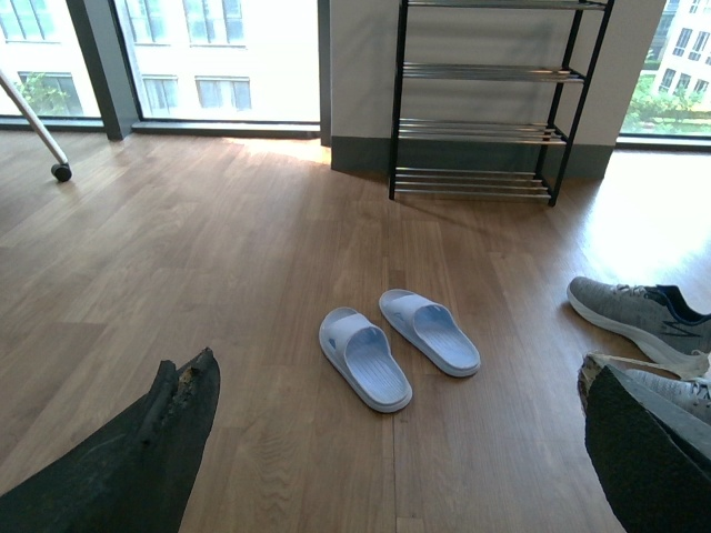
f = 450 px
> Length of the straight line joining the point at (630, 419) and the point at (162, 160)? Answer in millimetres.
roughly 1739 mm
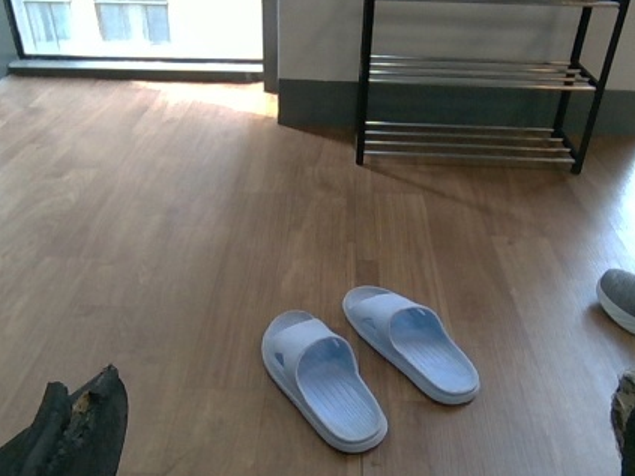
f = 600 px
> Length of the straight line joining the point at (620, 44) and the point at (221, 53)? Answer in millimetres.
roughly 1117 mm
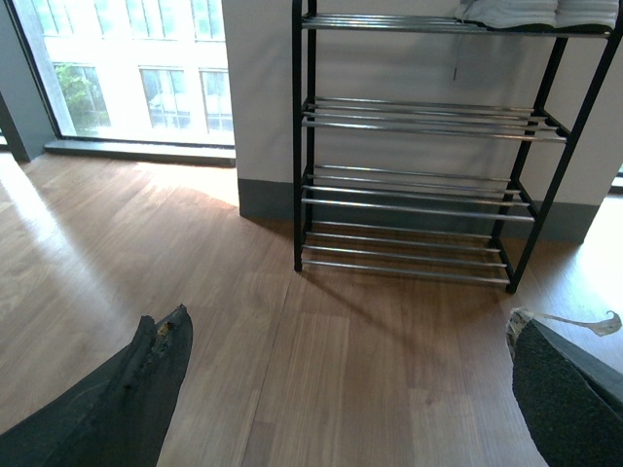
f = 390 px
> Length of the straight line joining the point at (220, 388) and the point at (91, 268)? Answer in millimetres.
roughly 480 mm
